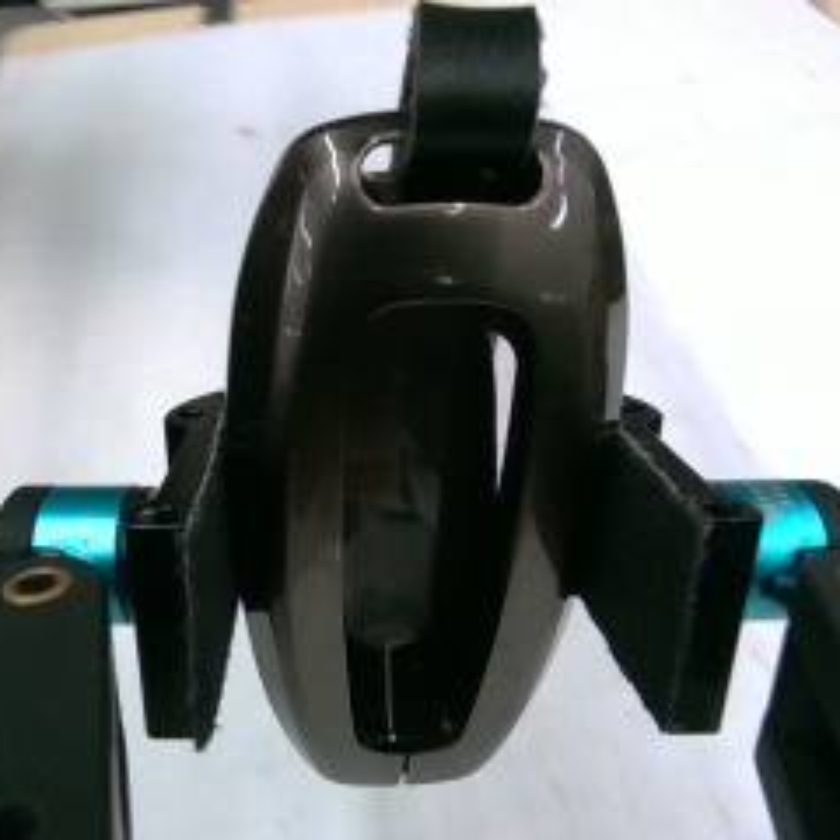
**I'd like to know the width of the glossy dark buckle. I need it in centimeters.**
4.2 centimetres

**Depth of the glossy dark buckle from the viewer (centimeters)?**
9.0 centimetres

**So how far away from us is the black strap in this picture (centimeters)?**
7.1 centimetres

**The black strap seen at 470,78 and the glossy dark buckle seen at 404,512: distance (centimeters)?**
4.7 centimetres

